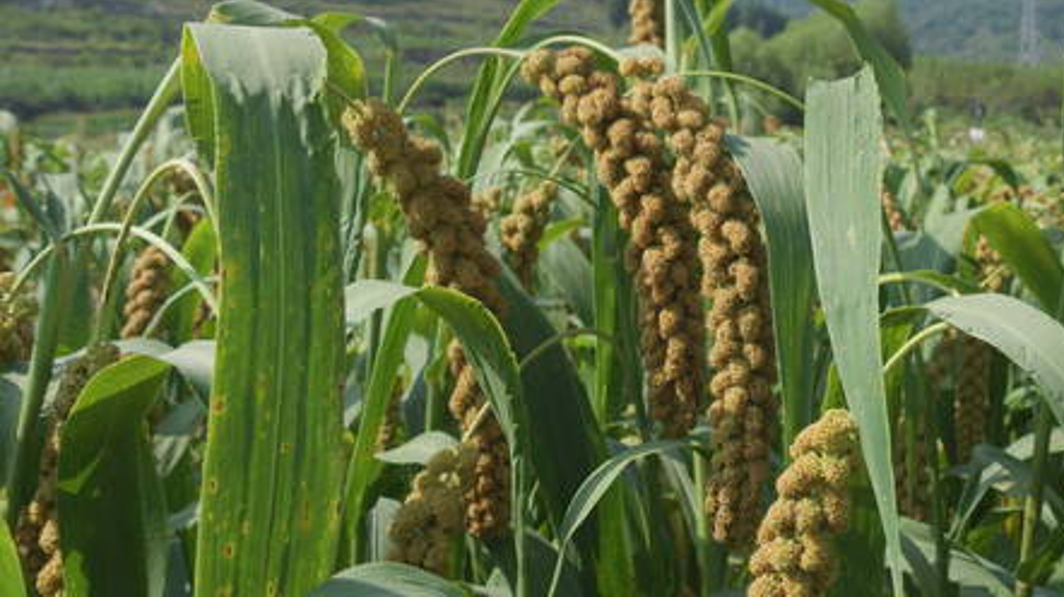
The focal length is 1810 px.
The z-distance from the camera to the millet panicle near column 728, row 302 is 82 centimetres.
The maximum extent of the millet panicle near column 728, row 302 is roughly 22 centimetres.
